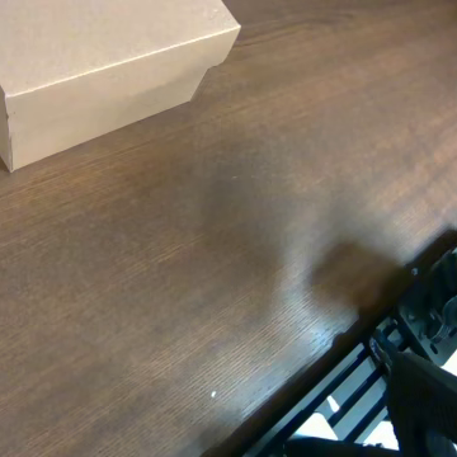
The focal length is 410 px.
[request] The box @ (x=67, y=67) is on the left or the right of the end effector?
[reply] The box @ (x=67, y=67)? left.
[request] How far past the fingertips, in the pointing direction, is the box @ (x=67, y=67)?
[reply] 20.5 cm along the approach axis.
